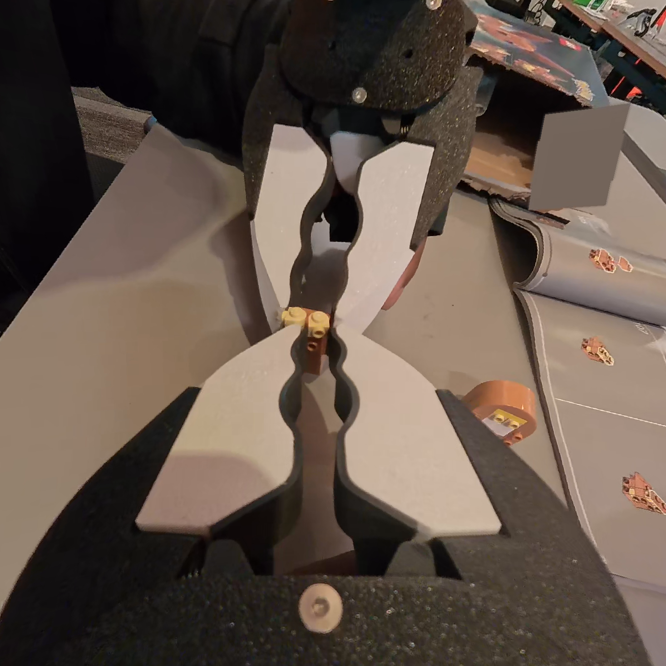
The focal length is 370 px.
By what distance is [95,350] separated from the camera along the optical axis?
0.176 metres

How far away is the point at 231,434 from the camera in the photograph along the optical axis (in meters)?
0.079

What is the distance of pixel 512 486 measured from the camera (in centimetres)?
7.1

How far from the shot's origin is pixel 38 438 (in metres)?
0.146

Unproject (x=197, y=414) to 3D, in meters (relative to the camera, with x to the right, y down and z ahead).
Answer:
(-0.032, 0.020, 0.084)

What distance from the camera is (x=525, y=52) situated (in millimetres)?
425

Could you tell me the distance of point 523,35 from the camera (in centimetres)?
47.9

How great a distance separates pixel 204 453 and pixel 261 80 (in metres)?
0.157

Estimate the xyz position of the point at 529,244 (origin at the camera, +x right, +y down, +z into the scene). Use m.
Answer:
(0.172, -0.076, 0.338)

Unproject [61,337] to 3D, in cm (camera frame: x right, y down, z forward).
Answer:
(-13.5, 0.3, 17.6)

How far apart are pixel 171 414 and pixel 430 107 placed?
0.484 ft

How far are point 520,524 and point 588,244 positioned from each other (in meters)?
0.284

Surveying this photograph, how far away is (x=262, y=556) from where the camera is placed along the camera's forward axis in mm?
140

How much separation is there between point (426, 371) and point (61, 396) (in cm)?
18.9

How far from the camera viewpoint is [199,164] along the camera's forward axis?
291 millimetres

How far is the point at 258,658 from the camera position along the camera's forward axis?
0.138 feet

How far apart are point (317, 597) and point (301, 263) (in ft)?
0.432

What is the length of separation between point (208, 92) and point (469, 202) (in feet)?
0.788
